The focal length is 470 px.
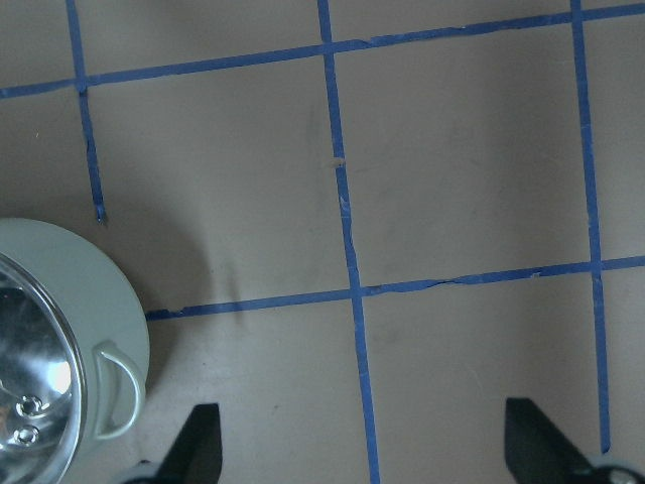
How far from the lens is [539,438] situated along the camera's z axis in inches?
4.75

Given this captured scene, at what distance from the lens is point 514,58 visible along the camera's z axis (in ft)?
1.445

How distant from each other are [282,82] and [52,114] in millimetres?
228

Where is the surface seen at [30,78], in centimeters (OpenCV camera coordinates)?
(-28.8, -16.0, 45.6)

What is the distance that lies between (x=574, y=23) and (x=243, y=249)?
37.9 centimetres

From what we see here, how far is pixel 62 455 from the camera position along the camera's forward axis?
1.167ft

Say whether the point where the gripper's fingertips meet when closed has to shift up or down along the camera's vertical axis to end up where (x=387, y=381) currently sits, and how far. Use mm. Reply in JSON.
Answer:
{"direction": "down", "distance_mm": 82}

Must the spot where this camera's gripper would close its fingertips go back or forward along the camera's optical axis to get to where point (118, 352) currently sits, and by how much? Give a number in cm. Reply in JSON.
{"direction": "forward", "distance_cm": 21.2}

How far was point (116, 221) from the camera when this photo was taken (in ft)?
1.523

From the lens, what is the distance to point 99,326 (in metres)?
0.379

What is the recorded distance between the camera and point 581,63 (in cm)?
43.8

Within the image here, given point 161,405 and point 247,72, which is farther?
point 161,405

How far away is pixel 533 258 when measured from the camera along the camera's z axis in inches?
17.85

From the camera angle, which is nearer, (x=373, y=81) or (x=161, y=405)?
(x=373, y=81)

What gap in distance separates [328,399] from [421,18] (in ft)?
1.248

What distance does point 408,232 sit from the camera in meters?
0.455

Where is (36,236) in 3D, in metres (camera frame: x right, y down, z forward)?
(-0.243, -0.005, 0.395)

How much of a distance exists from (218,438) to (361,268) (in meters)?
0.324

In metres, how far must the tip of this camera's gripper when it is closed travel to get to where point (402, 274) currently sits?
0.306

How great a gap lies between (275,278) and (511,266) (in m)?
0.230

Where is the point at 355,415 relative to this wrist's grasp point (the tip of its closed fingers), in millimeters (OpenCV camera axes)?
(19, 117, 312)

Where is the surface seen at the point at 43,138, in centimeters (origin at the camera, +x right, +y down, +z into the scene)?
(-27.7, -10.2, 46.0)

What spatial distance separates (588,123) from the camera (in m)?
0.442

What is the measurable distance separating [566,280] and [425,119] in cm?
20.7
